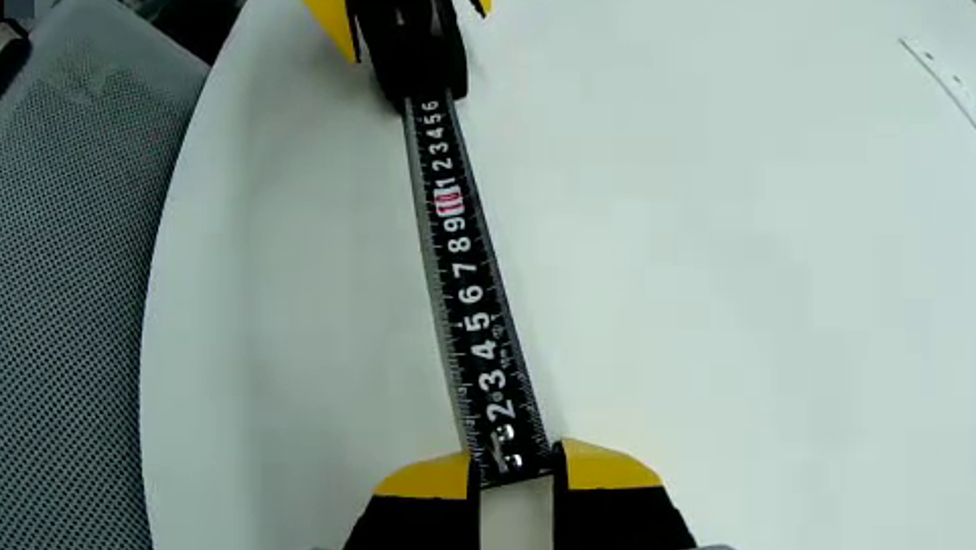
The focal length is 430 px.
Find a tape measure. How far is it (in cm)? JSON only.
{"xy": [485, 366], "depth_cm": 13.1}
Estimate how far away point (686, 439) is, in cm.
12.3
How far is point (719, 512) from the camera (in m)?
0.11
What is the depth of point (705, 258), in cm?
15.4
